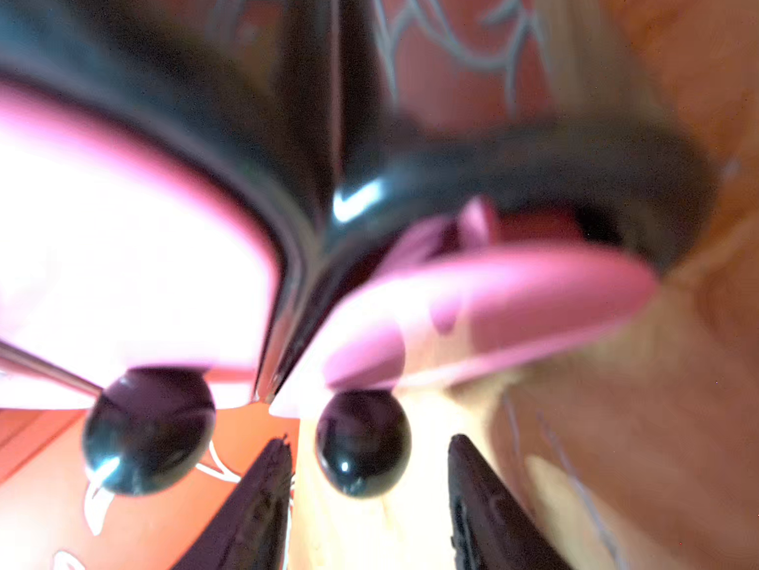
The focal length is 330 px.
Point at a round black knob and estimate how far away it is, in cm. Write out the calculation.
Position in the image: (361, 442)
Edge pixels: (315, 443), (410, 443)
Span in the image = 410 - 315 = 95 px
True span ≈ 2.5 cm
Depth = focal length * true span / span in the image = 330 * 2.5 / 95 = 8.7 cm
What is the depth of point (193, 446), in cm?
8.4
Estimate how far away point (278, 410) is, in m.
0.133
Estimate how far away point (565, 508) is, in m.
0.073
